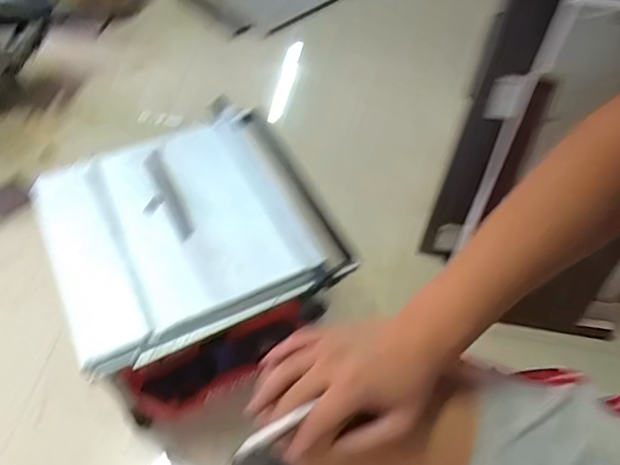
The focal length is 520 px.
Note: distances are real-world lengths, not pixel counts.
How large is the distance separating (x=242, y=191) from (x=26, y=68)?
0.867 meters

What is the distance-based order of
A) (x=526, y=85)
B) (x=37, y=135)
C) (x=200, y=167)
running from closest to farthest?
(x=526, y=85)
(x=200, y=167)
(x=37, y=135)

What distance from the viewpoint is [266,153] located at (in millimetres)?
944

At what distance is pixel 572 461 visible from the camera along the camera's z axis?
1.426ft

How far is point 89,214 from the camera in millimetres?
838

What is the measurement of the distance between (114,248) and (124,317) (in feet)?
0.421

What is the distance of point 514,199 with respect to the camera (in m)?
0.416

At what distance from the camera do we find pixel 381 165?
4.242ft

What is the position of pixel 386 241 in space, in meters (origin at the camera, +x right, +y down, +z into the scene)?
(0.202, 0.024, 1.372)

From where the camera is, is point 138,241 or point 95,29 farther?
point 95,29

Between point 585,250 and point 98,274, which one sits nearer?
point 585,250

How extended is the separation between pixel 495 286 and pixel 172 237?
0.552m

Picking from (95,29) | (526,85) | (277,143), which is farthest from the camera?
(95,29)

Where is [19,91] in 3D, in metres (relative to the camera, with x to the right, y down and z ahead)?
(-0.772, -0.374, 1.381)

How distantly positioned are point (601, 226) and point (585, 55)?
0.420m

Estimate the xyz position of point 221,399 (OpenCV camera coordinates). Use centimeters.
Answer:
(-15.7, 29.7, 92.5)

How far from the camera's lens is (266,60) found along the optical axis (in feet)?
6.175

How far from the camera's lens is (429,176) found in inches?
49.94

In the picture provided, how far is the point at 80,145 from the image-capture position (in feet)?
4.427

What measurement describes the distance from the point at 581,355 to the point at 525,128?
1.775 feet

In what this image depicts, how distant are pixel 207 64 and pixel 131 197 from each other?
3.655 ft

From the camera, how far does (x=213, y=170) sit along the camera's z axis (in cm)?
89.6
